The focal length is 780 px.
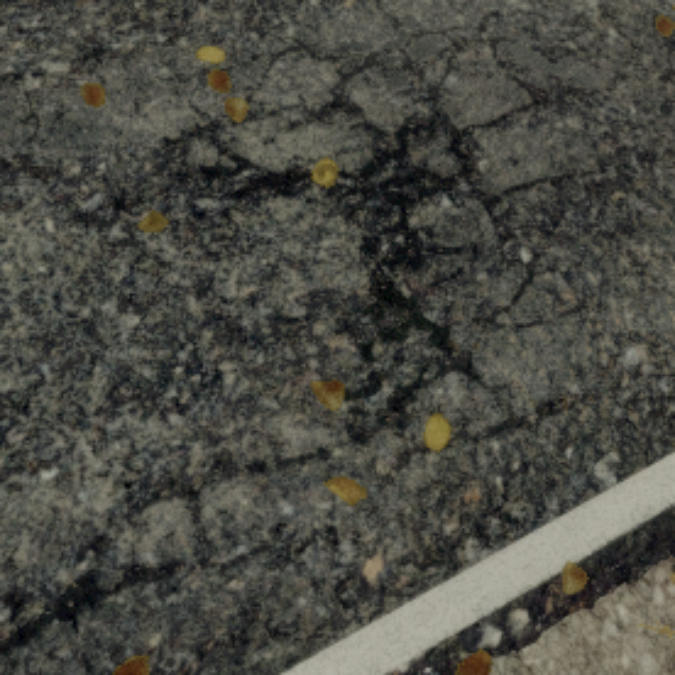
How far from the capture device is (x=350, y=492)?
3.36m

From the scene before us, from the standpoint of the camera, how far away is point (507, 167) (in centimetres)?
402

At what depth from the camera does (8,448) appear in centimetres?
310

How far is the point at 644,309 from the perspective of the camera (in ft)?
12.9

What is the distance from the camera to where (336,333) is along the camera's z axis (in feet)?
11.6

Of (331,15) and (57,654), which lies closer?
(57,654)

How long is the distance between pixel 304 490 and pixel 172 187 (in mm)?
1453

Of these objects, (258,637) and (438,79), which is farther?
(438,79)

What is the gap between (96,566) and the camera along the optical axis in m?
3.07

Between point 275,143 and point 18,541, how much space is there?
6.77ft

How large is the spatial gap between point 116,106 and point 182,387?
1.43 meters

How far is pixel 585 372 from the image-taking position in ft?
12.4

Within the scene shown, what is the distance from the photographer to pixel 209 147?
144 inches

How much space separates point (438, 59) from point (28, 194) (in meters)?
2.28

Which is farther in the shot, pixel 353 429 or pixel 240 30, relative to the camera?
pixel 240 30

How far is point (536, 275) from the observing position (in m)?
3.87

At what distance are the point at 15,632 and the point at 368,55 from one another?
307 cm

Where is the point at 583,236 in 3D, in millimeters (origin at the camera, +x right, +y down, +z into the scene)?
(1187, -530, 3989)

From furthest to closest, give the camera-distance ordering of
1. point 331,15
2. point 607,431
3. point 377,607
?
point 331,15 → point 607,431 → point 377,607

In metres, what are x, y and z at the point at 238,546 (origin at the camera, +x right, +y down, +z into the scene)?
(-0.40, 0.77, 3.22)

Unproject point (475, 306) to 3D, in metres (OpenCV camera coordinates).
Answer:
(0.62, -0.17, 3.74)

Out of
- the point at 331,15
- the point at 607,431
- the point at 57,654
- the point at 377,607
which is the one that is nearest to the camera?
the point at 57,654

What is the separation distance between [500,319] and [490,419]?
1.51 feet
